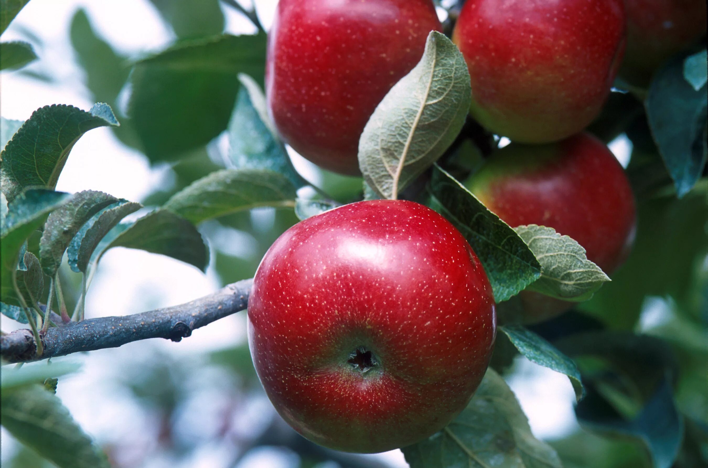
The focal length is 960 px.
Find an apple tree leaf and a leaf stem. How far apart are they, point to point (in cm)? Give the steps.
Apple tree leaf: at (416, 119), depth: about 32.1 cm
Leaf stem: at (48, 307), depth: about 28.5 cm
Difference in the image plane: about 12.7 cm
Depth difference = 32.1 - 28.5 = 3.6 cm
Total distance = sqrt(difference in the image plane^2 + depth difference^2) = sqrt(12.7^2 + 3.6^2) = 13.2 cm
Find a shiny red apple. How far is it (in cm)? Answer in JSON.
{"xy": [371, 325], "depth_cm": 27.7}
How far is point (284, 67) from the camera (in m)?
0.36
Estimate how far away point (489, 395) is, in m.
0.35
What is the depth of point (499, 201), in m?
0.36
